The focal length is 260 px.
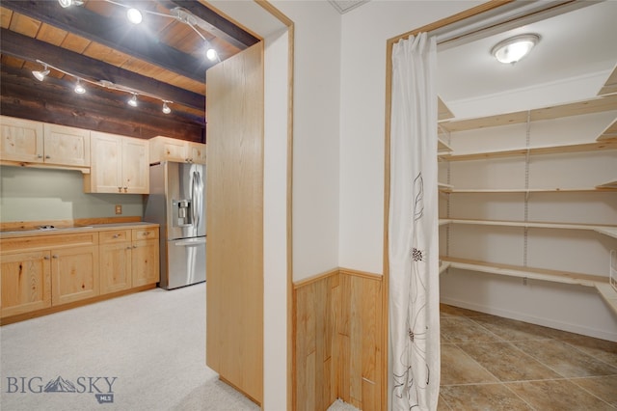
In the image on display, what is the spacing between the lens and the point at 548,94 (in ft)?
9.36

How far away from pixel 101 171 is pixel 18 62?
1394 mm

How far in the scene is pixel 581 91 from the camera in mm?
2693

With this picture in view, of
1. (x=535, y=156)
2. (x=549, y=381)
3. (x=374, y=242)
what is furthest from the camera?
(x=535, y=156)

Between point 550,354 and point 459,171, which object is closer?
point 550,354

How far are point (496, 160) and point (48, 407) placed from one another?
462 centimetres

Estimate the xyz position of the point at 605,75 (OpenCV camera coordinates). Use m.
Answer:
(2.98, -1.30, 2.58)

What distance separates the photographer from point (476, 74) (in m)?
2.72

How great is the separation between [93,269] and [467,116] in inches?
205

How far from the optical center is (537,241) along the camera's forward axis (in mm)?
2879

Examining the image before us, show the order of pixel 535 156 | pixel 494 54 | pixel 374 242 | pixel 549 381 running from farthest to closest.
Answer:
pixel 535 156 > pixel 494 54 > pixel 549 381 > pixel 374 242

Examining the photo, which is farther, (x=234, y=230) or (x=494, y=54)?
(x=494, y=54)

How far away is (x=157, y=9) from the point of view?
2113mm

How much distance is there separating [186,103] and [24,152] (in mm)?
1892

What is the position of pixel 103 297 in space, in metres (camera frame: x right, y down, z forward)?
(-2.74, 1.23, 3.44)

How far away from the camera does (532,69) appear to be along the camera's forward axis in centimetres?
261

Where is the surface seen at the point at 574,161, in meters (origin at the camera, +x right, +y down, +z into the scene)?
(2.84, -0.47, 2.74)

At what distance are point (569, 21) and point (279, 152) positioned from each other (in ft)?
7.88

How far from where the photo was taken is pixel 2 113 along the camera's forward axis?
9.91 feet

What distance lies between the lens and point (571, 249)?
2729mm

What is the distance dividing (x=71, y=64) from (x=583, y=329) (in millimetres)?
5994

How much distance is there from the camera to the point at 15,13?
2.12 metres

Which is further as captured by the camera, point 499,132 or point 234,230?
point 499,132
